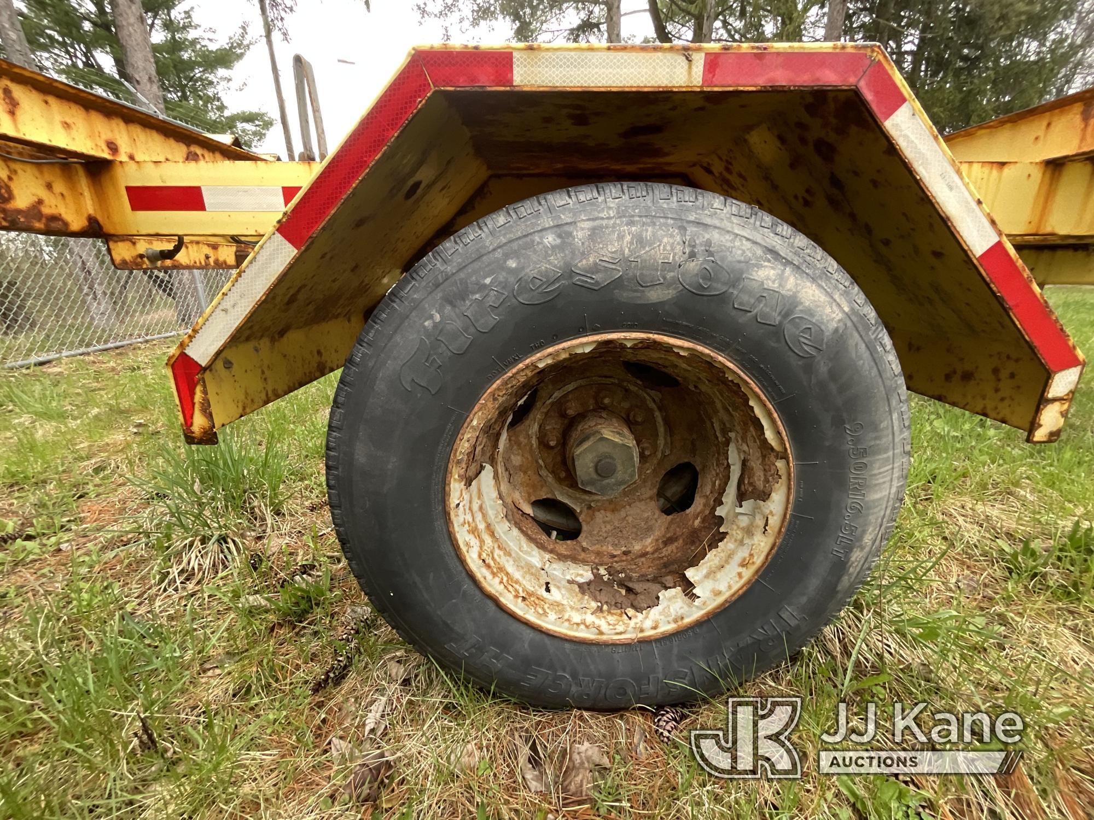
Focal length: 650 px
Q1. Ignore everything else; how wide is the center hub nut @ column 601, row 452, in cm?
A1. Roughly 9.8 cm

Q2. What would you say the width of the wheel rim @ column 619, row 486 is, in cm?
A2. Roughly 43.5 cm

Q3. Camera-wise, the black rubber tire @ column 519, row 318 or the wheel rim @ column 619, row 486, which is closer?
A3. The black rubber tire

